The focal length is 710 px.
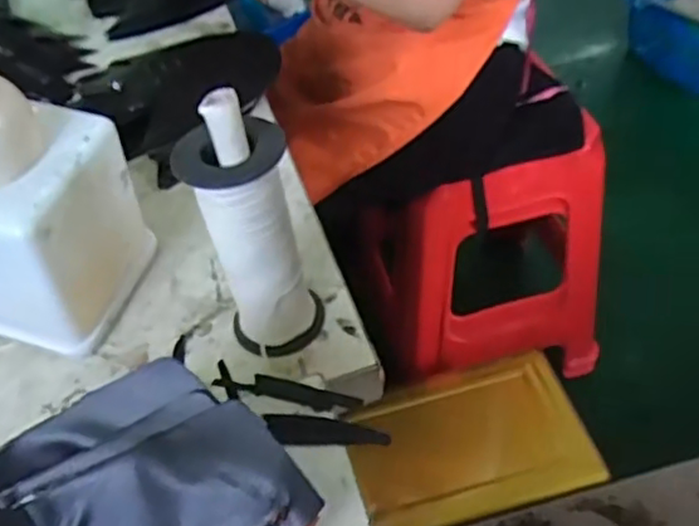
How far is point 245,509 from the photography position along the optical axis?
0.29 meters

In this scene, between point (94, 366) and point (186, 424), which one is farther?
point (94, 366)

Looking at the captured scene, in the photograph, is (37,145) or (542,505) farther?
(542,505)

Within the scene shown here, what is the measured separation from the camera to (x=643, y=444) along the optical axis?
1299 millimetres

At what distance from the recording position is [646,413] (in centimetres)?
129.8

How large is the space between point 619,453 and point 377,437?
108.6 cm

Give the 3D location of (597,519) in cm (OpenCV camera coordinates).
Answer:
(29.8, 30.7, 85.6)

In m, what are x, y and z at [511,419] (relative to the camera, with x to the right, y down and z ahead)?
(0.228, 0.221, 1.009)

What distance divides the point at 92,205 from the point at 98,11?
54.3cm

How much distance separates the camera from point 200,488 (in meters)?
0.30

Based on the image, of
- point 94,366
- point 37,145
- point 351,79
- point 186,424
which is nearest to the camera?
point 186,424

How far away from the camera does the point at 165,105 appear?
25.07 inches

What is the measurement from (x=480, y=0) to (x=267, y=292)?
1.654 ft

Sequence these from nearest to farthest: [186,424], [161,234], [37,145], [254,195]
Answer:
[186,424] < [254,195] < [37,145] < [161,234]

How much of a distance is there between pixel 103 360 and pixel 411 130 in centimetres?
48.4

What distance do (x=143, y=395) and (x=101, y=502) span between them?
0.05 metres

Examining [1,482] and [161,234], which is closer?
[1,482]

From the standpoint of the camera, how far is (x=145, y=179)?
58.7 cm

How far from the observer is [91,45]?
78.5 centimetres

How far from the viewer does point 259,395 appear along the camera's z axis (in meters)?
0.39

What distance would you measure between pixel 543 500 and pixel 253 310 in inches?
24.60

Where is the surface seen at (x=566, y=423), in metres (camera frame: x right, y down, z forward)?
(0.307, 0.227, 1.011)

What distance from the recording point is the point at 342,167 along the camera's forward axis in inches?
33.69
